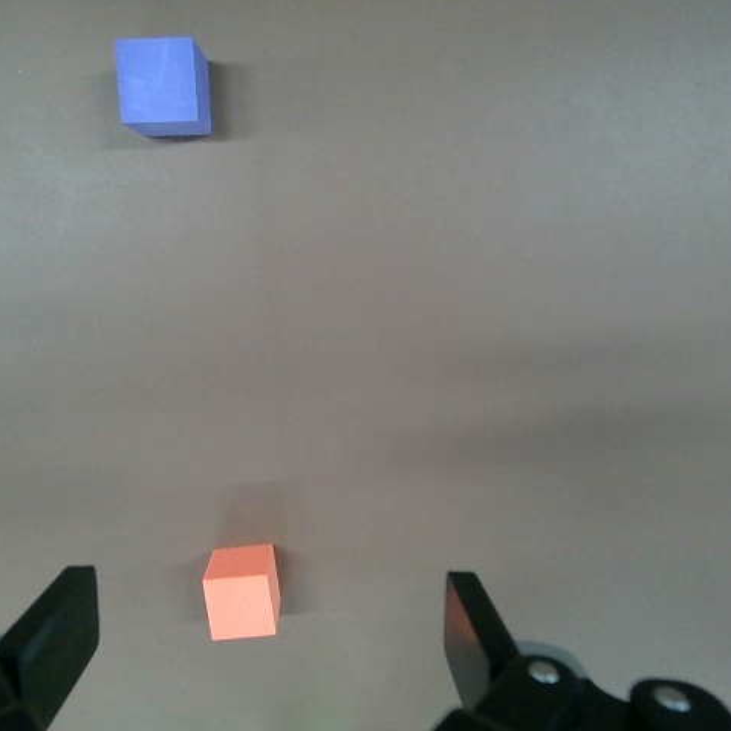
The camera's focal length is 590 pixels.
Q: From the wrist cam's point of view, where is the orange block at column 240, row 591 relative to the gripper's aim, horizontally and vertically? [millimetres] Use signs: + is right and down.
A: (-54, 187)
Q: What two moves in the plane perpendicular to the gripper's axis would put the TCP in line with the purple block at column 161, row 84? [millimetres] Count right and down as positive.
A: (-104, -240)
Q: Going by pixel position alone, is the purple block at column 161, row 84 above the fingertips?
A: yes
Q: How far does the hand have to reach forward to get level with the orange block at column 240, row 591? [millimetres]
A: 355
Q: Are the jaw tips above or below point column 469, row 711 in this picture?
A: above
